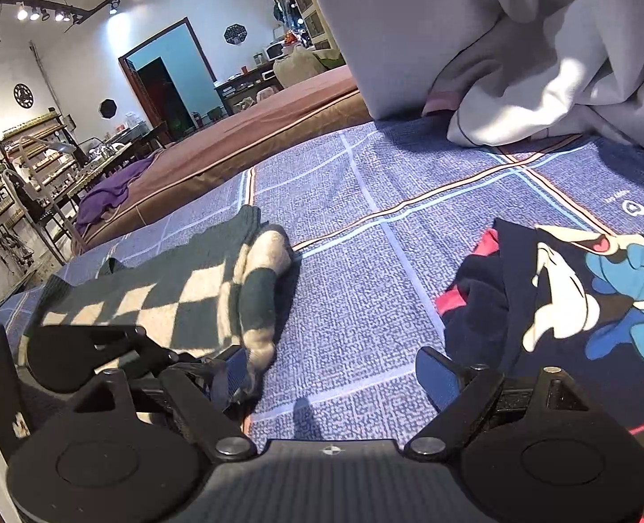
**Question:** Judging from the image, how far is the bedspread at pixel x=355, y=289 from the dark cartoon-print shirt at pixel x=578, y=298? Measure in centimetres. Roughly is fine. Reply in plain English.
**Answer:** The real-world distance between the bedspread at pixel x=355, y=289 and the dark cartoon-print shirt at pixel x=578, y=298 is approximately 14 cm.

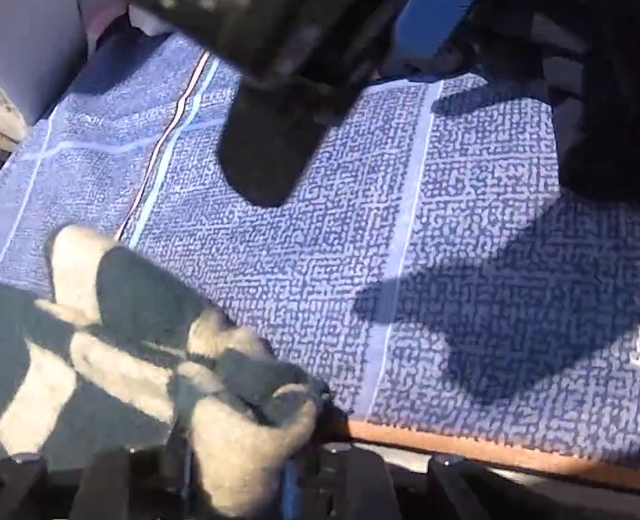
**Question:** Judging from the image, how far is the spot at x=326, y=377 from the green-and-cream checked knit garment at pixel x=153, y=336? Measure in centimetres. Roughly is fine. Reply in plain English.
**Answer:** The real-world distance between the spot at x=326, y=377 and the green-and-cream checked knit garment at pixel x=153, y=336 is approximately 7 cm.

